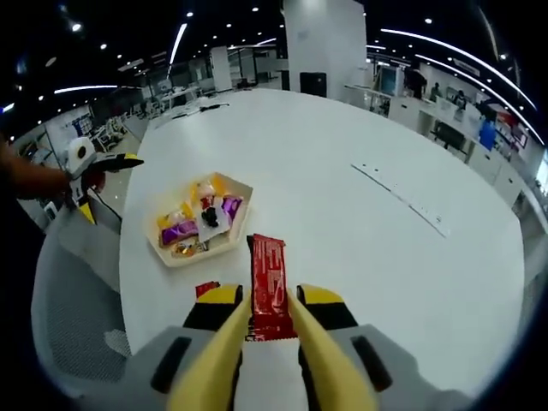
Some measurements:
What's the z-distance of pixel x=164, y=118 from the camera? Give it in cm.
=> About 106.3 cm.
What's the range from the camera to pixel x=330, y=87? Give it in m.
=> 2.233 m from the camera.
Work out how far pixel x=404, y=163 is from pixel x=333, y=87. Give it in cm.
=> Looks like 256.0 cm.
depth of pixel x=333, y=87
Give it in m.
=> Maybe 2.230 m.
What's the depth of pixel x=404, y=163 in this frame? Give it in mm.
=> Looks like 422 mm.
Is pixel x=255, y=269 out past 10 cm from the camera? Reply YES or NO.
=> YES
